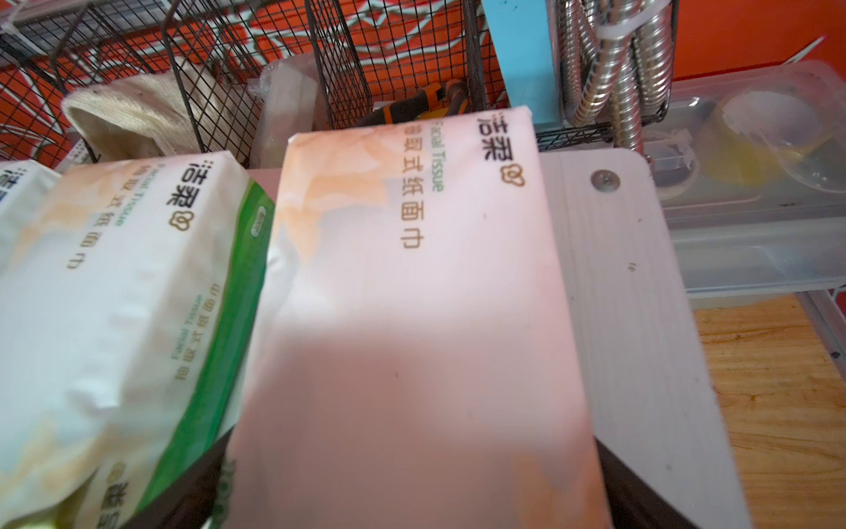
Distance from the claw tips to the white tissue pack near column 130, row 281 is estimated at 10.8cm.
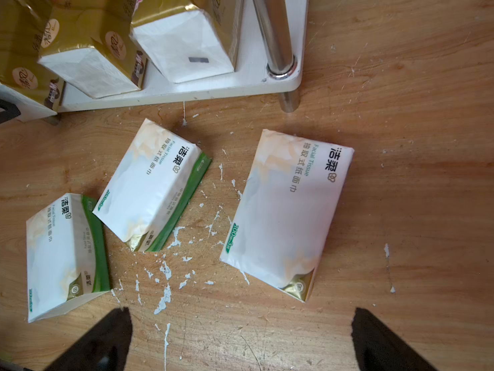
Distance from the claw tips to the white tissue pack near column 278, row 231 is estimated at 11.3cm.
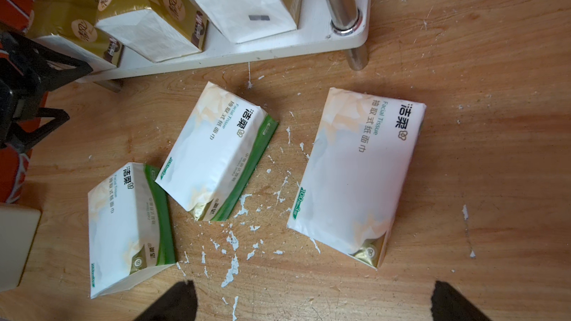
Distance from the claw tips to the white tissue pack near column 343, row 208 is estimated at 10.9cm.
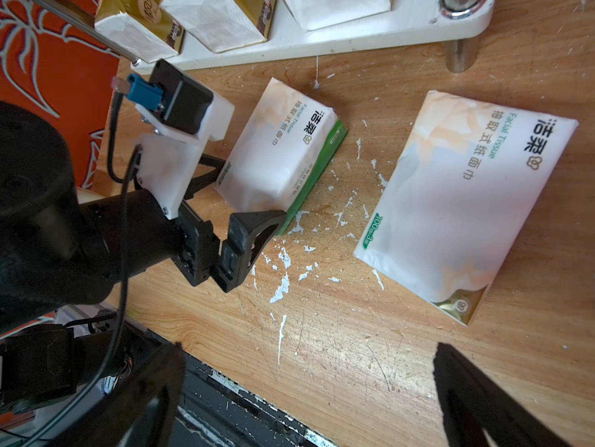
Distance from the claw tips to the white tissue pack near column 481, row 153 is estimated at 15.9cm.
